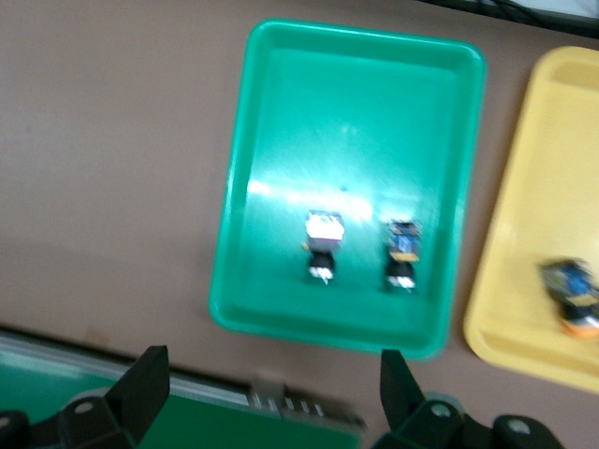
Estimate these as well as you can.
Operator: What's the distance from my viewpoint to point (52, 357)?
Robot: 35.0 centimetres
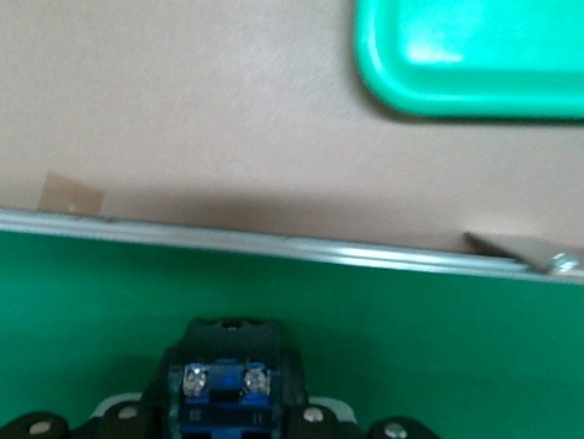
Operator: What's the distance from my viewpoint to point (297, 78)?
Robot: 21.7 centimetres
